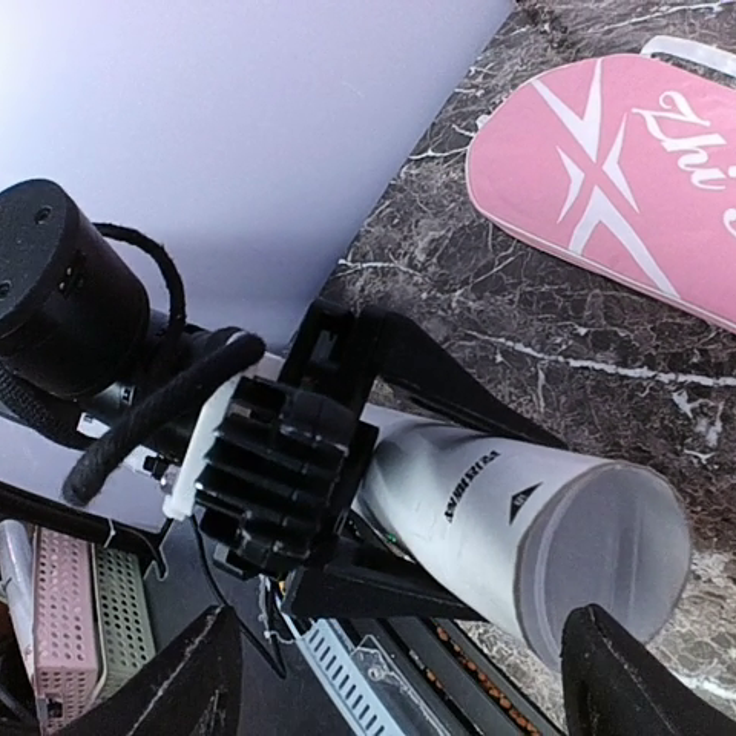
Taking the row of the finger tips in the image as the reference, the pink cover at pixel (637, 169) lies above it.
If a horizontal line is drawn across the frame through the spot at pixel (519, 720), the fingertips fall above it.
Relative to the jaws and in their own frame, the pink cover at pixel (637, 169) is 0.189 meters right, 0.072 meters up and 0.344 meters forward.
